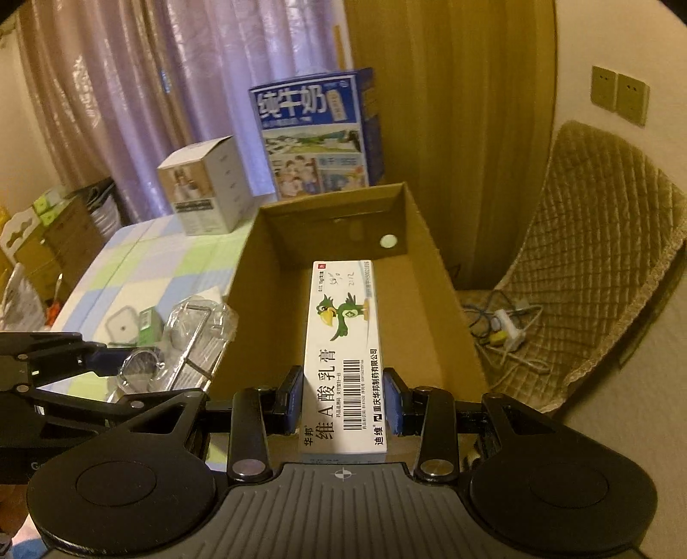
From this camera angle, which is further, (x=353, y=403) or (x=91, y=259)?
(x=91, y=259)

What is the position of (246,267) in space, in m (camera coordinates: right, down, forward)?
(-0.113, -0.037, 0.369)

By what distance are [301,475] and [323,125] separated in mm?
583

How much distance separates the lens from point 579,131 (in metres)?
0.473

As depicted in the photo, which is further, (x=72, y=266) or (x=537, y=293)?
(x=72, y=266)

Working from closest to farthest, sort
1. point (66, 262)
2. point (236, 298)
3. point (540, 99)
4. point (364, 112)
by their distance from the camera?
point (236, 298) → point (364, 112) → point (540, 99) → point (66, 262)

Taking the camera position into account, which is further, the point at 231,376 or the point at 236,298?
the point at 236,298

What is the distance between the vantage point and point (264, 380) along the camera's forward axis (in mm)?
364

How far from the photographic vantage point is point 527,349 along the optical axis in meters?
0.709

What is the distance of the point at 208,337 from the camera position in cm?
18.1

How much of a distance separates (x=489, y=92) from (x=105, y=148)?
1841mm

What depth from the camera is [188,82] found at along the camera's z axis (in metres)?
1.136

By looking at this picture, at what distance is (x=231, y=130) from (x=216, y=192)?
1.052 meters

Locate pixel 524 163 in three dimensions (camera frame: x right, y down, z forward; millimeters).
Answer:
(482, -357, 701)

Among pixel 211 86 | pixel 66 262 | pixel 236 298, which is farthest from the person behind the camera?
pixel 211 86

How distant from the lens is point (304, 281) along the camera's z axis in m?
0.506

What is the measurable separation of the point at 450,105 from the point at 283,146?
0.389 m

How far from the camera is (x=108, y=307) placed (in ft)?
1.814

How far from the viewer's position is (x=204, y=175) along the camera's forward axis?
21.94 inches

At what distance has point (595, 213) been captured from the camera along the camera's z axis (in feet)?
1.566

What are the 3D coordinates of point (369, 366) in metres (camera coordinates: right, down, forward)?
(0.012, 0.030, 0.141)

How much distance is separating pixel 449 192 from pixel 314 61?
0.936 metres

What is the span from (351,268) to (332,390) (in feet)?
0.255
